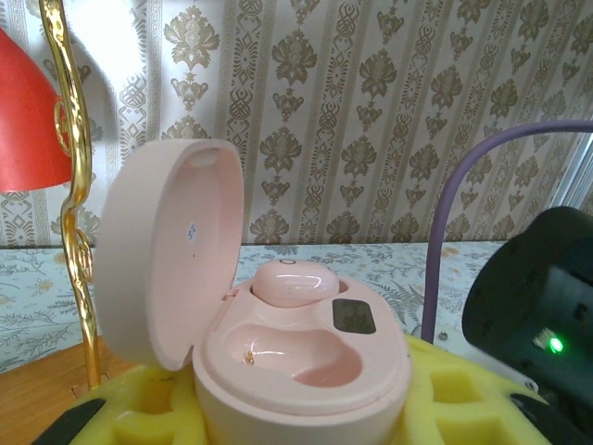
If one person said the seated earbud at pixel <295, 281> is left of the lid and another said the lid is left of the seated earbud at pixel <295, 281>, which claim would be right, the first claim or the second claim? the second claim
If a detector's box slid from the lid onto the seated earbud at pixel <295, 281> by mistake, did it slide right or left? right
